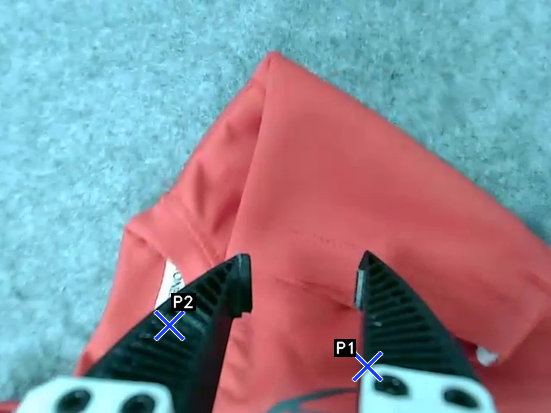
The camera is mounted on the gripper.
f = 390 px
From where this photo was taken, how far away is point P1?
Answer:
3.3 inches
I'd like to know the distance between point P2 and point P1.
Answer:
1.9 inches
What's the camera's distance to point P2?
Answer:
3.8 inches
